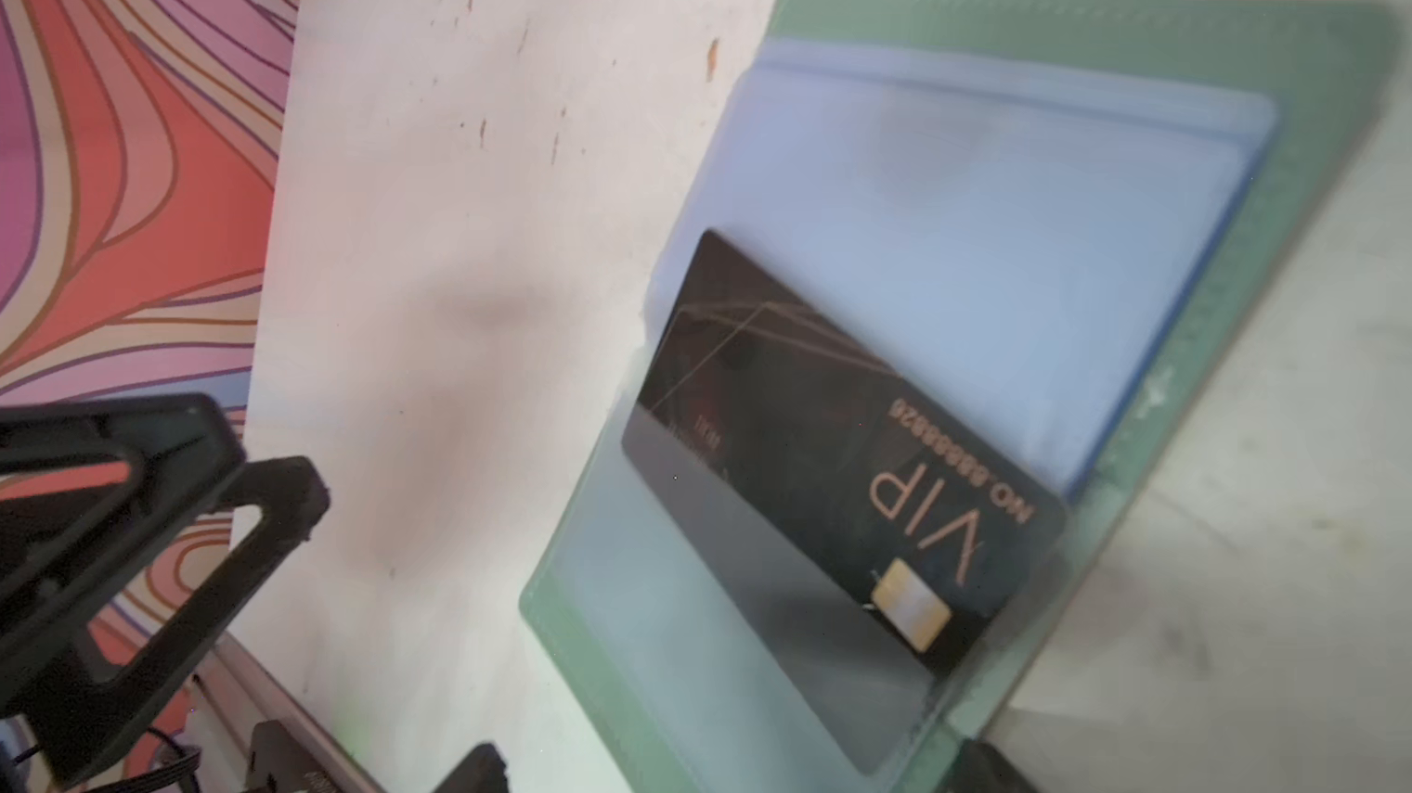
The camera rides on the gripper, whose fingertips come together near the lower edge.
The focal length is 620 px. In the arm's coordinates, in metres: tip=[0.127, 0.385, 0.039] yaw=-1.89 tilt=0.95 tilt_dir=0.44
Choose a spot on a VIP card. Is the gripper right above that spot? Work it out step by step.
VIP card: pixel (834, 461)
Spot straight below the gripper: (798, 742)
Gap right in the image ≈ 0.010 m
Gap up in the image ≈ 0.046 m
Image right, in the arm's axes = (cos(yaw), sin(yaw)) = (cos(-1.89), sin(-1.89)) = (-0.314, -0.949)
Image up, in the arm's axes = (-sin(yaw), cos(yaw)) = (0.949, -0.314)
Move = gap right × image right + gap up × image up = 0.010 × (-0.314, -0.949) + 0.046 × (0.949, -0.314) = (0.041, -0.024) m
New position = tip + move = (0.127, 0.385) + (0.041, -0.024) = (0.168, 0.361) m
Distance to move = √(0.041² + (-0.024)²) = 0.048 m
Lined up (within 0.02 m)? 0.048 ≥ 0.02, so no
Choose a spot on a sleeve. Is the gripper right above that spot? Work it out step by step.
Sleeve: pixel (690, 684)
Spot straight below the gripper: (798, 742)
Gap right in the image ≈ -0.027 m
Gap up in the image ≈ 0.006 m
Image right, in the arm's axes = (cos(yaw), sin(yaw)) = (cos(-1.89), sin(-1.89)) = (-0.314, -0.949)
Image up, in the arm's axes = (-sin(yaw), cos(yaw)) = (0.949, -0.314)
Move = gap right × image right + gap up × image up = -0.027 × (-0.314, -0.949) + 0.006 × (0.949, -0.314) = (0.014, 0.024) m
New position = tip + move = (0.127, 0.385) + (0.014, 0.024) = (0.141, 0.409) m
Distance to move = √(0.014² + 0.024²) = 0.028 m
Lined up (within 0.02 m)? 0.028 ≥ 0.02, so no
